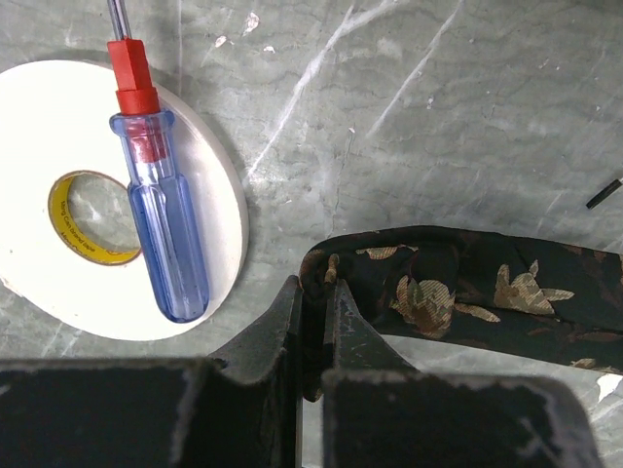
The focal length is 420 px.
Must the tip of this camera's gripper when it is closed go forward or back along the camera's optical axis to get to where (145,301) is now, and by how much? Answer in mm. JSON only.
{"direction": "forward", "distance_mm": 41}

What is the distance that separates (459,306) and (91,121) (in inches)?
6.21

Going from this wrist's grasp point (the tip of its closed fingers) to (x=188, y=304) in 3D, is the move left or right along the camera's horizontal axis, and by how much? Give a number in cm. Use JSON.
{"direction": "left", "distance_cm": 5.2}

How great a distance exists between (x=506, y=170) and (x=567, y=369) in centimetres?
10.1

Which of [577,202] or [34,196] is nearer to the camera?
[577,202]

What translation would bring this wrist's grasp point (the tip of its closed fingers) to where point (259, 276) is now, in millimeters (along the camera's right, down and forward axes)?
(-26, 0, 38)

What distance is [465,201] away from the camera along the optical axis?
15.9cm

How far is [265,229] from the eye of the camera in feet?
0.581

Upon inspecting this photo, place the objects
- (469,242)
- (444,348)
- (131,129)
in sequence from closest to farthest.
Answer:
1. (131,129)
2. (469,242)
3. (444,348)

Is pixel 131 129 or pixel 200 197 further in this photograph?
pixel 200 197

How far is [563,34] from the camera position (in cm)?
13.2

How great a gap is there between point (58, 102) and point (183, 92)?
0.145 feet

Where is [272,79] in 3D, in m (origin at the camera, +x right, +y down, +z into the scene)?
(-0.014, -0.055, 0.152)

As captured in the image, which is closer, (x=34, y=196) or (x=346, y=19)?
(x=346, y=19)

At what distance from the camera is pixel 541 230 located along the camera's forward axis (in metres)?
0.159

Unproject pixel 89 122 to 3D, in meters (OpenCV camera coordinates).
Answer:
(-0.081, -0.041, 0.159)

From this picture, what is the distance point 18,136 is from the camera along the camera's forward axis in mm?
165

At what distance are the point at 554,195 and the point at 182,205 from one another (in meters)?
0.139

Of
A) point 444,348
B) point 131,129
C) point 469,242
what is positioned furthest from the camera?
point 444,348

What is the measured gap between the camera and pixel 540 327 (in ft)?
0.540

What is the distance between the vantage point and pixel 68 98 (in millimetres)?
156

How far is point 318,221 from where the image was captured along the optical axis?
0.565 ft

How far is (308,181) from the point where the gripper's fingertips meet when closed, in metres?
0.042

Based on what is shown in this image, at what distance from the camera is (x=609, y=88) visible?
13.6cm

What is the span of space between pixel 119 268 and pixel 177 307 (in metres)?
0.038

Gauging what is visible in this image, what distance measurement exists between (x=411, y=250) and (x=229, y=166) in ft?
0.249

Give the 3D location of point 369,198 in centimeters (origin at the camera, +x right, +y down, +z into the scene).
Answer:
(2.3, -1.4, 16.5)
